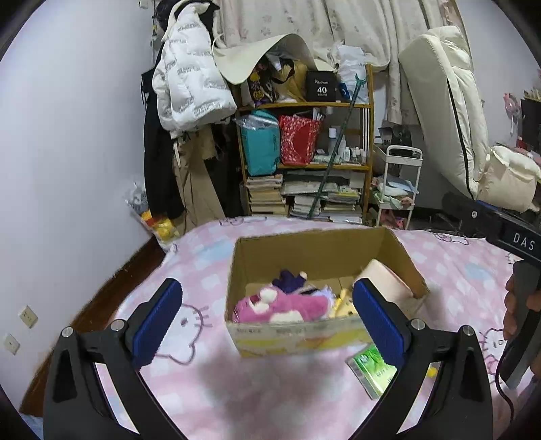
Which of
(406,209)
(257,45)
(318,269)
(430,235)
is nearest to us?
(318,269)

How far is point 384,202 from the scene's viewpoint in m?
0.882

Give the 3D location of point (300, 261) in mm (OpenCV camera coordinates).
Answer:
(53, 65, 332)

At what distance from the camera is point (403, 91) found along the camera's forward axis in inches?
32.44

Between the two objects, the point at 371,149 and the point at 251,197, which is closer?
the point at 371,149

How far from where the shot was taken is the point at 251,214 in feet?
3.994

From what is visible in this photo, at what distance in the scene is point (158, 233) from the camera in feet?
3.482

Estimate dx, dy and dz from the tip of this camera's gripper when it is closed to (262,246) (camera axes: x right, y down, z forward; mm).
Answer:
(-8, 4, 182)

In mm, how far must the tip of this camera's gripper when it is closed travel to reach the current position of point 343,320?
116

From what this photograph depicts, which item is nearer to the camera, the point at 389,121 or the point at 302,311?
the point at 302,311

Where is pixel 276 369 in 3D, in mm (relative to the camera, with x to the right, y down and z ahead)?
(12, 201, 231)

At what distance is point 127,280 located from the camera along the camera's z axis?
0.984 metres

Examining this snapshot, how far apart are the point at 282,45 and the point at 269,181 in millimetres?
746

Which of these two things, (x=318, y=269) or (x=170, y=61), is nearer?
(x=318, y=269)

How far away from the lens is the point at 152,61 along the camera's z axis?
89.6 centimetres

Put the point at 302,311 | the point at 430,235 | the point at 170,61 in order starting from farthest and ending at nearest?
1. the point at 170,61
2. the point at 430,235
3. the point at 302,311

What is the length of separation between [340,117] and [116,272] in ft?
5.217

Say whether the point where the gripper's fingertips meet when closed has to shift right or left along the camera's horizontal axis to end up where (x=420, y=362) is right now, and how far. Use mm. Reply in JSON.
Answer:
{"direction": "right", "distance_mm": 51}

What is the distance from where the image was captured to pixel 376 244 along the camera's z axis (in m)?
0.316

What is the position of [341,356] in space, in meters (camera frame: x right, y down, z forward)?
(0.104, 0.191, 0.236)

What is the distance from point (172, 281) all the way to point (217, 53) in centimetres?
107.7

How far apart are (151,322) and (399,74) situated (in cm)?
136.1

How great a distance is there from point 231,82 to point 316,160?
0.592 m

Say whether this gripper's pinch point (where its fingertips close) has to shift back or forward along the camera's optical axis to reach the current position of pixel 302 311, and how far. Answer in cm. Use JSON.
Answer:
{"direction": "forward", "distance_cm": 10.0}

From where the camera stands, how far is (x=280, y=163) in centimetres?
106.0

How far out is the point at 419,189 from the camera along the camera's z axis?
1180 millimetres

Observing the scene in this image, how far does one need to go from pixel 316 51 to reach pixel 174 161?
3.384ft
